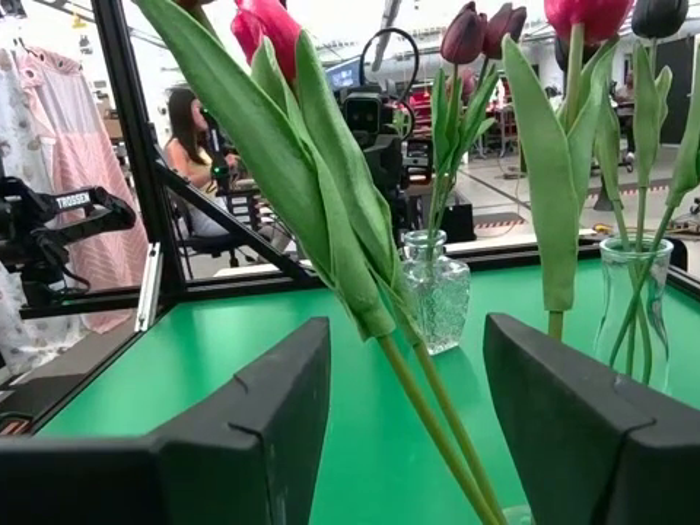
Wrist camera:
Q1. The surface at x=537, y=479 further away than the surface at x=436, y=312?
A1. no

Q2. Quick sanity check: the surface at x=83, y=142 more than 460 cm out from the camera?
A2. no

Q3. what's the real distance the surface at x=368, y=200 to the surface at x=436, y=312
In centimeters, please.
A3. 35.6

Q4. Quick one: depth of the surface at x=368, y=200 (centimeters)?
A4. 16.1

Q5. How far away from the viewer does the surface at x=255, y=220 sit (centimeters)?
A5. 223.2

